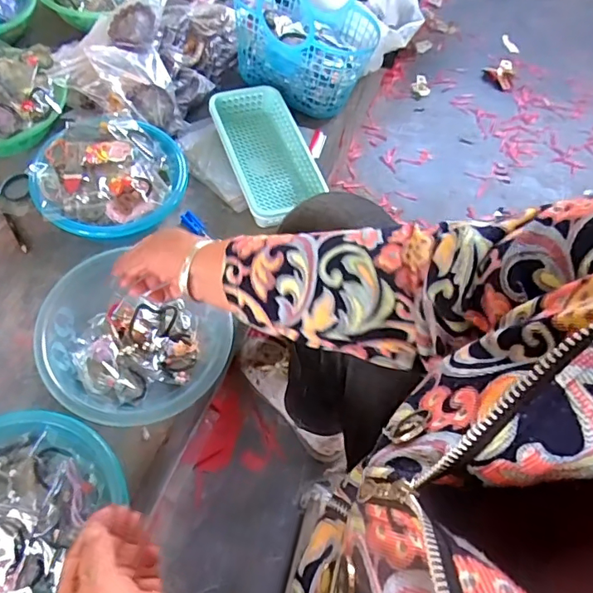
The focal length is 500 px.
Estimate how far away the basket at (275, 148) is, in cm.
85.3
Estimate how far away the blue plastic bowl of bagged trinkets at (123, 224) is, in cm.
77.6
